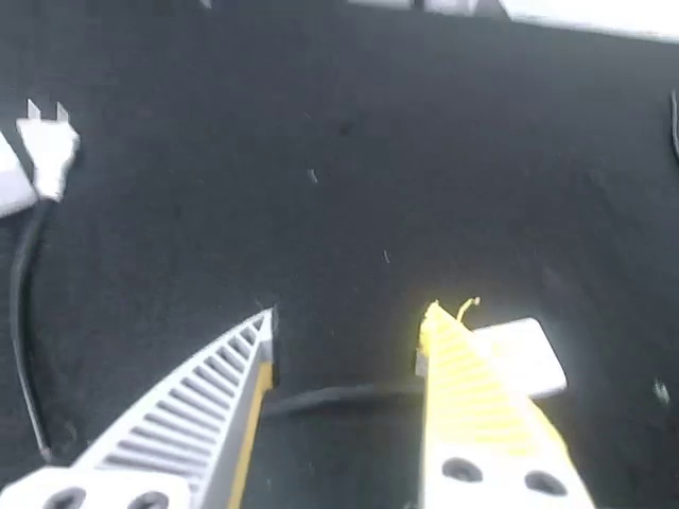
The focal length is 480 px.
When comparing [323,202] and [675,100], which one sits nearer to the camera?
[323,202]

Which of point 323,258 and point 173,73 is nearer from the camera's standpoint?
point 323,258

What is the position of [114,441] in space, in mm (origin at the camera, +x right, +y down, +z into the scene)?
(-36, 33, 82)

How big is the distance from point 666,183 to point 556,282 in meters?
0.14

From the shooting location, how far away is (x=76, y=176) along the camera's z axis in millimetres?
247

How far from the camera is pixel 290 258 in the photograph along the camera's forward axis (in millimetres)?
243

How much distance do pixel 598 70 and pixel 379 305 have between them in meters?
0.32

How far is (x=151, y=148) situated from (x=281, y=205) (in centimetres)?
7.9

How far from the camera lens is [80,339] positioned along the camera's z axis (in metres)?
0.20

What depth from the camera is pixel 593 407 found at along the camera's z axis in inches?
8.80

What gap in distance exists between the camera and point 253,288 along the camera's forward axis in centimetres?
22.8

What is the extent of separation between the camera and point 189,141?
0.906 ft

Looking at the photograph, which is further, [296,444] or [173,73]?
[173,73]

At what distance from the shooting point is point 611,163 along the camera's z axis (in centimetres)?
33.9

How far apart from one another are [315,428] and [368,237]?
10.6 cm

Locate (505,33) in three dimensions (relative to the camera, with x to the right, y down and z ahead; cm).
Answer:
(15.5, -18.6, 42.1)

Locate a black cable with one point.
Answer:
[340, 398]

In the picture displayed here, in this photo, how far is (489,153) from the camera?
324 mm
